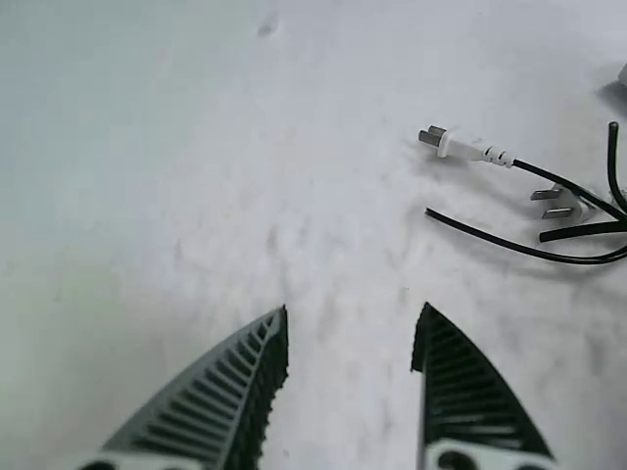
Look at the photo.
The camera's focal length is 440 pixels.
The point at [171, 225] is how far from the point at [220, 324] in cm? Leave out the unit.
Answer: 6.8
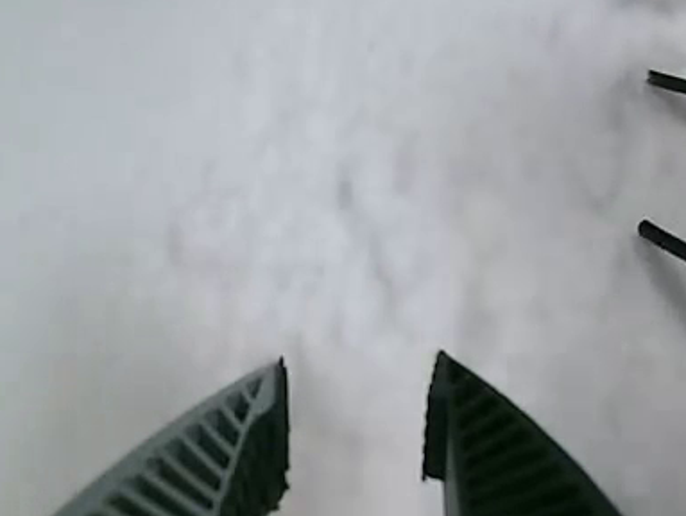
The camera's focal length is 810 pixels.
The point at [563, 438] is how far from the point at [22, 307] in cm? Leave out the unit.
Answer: 15.3
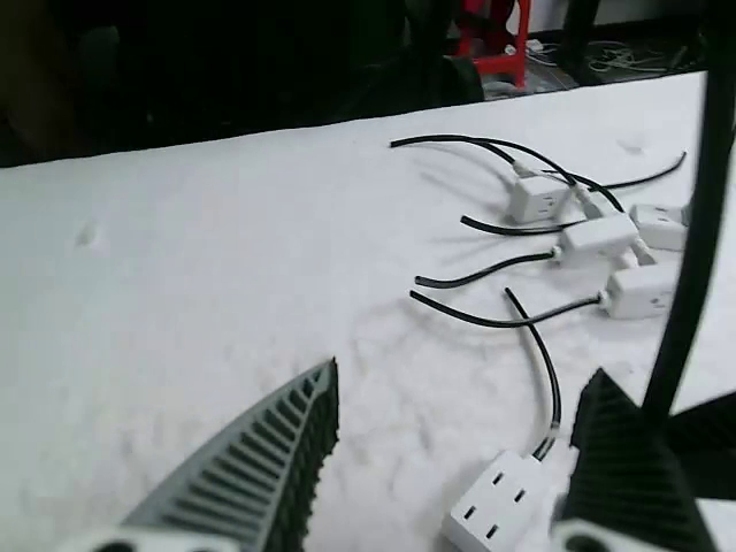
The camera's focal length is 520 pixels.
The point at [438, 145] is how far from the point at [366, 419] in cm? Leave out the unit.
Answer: 28.5
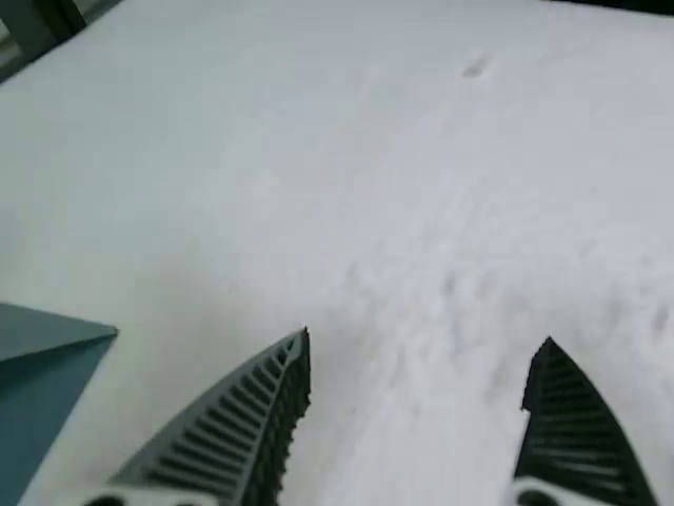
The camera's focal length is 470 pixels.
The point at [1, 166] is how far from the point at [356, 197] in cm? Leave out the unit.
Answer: 25.2
